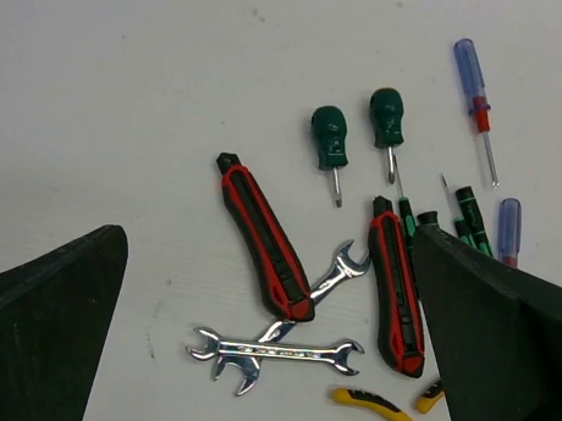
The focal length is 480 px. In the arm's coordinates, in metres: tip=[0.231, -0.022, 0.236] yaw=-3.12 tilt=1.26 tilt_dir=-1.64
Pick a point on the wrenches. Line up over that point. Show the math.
Wrenches: pixel (277, 353)
Going straight down, the gripper lands at: (191, 313)
Error right in the image ≈ 0.070 m
Error up in the image ≈ -0.030 m
Image right, in the arm's axes = (cos(yaw), sin(yaw)) = (cos(-3.12), sin(-3.12)) = (-1.000, -0.022)
Image up, in the arm's axes = (-sin(yaw), cos(yaw)) = (0.022, -1.000)
Move = error right × image right + error up × image up = 0.070 × (-1.000, -0.022) + (-0.030) × (0.022, -1.000) = (-0.071, 0.028) m
Target = tip + move = (0.231, -0.022) + (-0.071, 0.028) = (0.160, 0.006) m
Length of the move = √((-0.071)² + 0.028²) = 0.076 m
Lined up before the move (within 0.02 m)? 0.076 ≥ 0.02, so no
